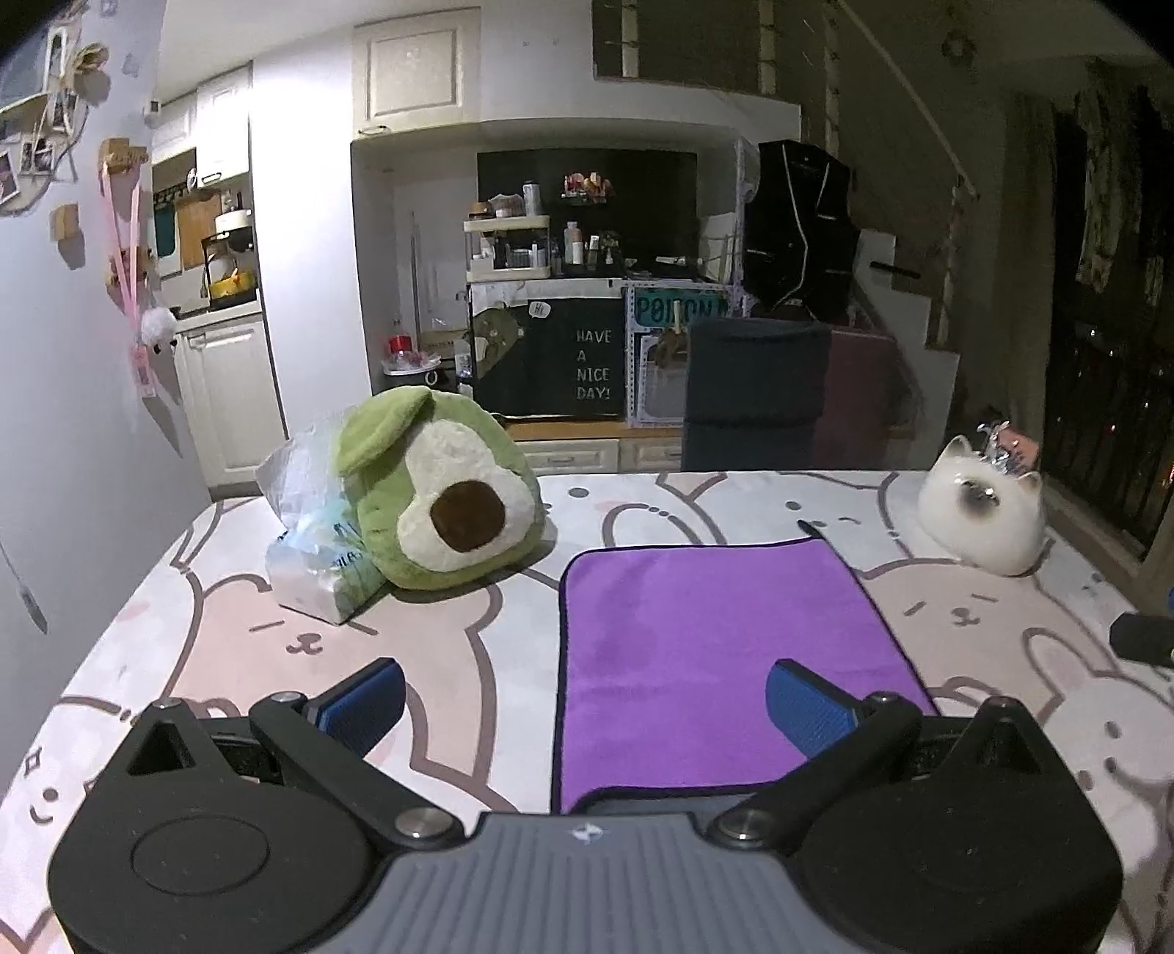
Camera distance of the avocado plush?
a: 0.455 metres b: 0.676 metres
a
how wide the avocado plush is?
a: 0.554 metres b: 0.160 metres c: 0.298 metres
b
